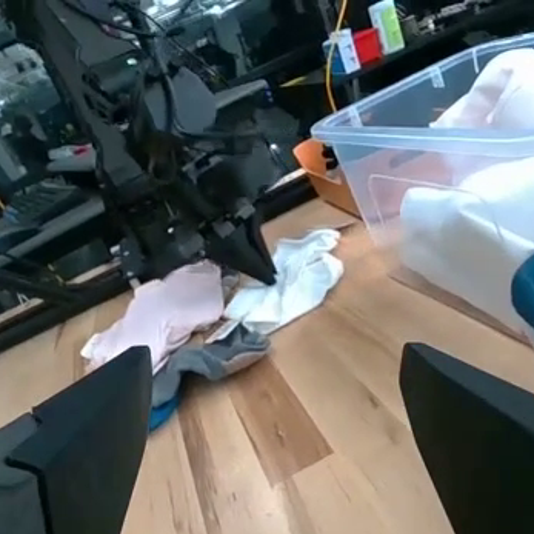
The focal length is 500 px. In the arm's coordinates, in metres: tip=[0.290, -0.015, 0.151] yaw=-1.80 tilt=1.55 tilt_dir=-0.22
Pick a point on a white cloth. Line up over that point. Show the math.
White cloth: at (297, 277)
Going straight down, the gripper lands: below the picture
Error right in the picture: about -0.010 m
Error up in the picture: about 0.377 m
Picture right, in the arm's axes = (cos(yaw), sin(yaw)) = (cos(-1.80), sin(-1.80)) = (-0.227, -0.974)
Picture up, in the arm's axes = (-sin(yaw), cos(yaw)) = (0.974, -0.227)
Move = error right * picture right + error up * picture up = -0.010 * (-0.227, -0.974) + 0.377 * (0.974, -0.227) = (0.369, -0.076) m
New position = tip + move = (0.290, -0.015) + (0.369, -0.076) = (0.659, -0.091) m
Length of the move = sqrt(0.369^2 + (-0.076)^2) = 0.377 m
Lined up already (within 0.02 m)? 0.377 >= 0.02, so no
